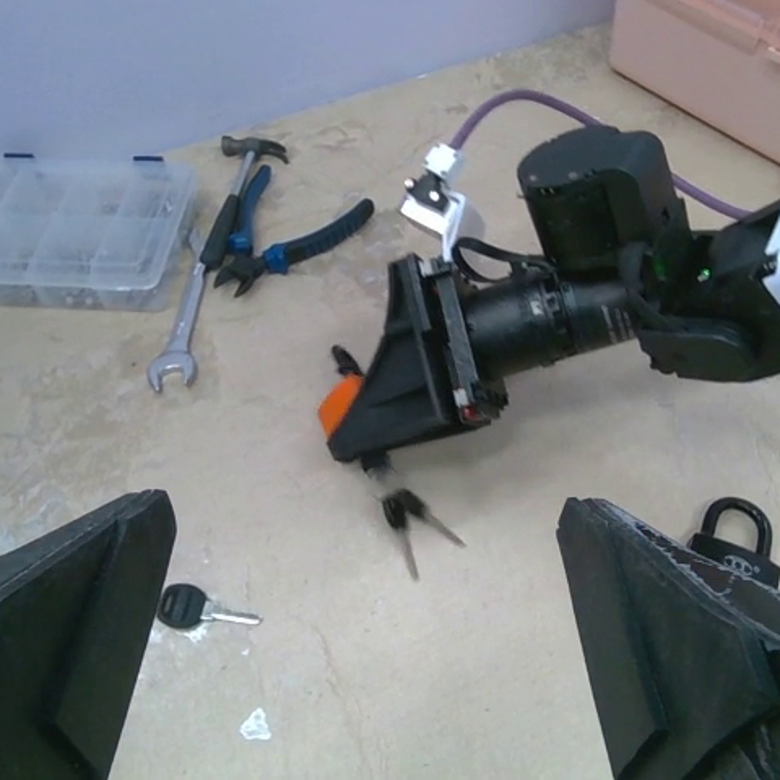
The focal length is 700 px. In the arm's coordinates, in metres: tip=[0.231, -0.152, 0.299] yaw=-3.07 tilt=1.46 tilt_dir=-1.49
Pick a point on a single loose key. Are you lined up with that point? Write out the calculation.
Single loose key: at (192, 610)
Spot straight below the gripper: (407, 742)
Offset right in the image ≈ -0.130 m
Offset up in the image ≈ 0.072 m
Image right, in the arm's axes = (cos(yaw), sin(yaw)) = (cos(-3.07), sin(-3.07)) = (-0.997, -0.072)
Image up, in the arm's axes = (-sin(yaw), cos(yaw)) = (0.072, -0.997)
Move = offset right × image right + offset up × image up = -0.130 × (-0.997, -0.072) + 0.072 × (0.072, -0.997) = (0.135, -0.062) m
Goal = tip + move = (0.231, -0.152) + (0.135, -0.062) = (0.366, -0.214) m
Length of the move = √(0.135² + (-0.062)²) = 0.149 m
Lined up (within 0.02 m)? 0.149 ≥ 0.02, so no
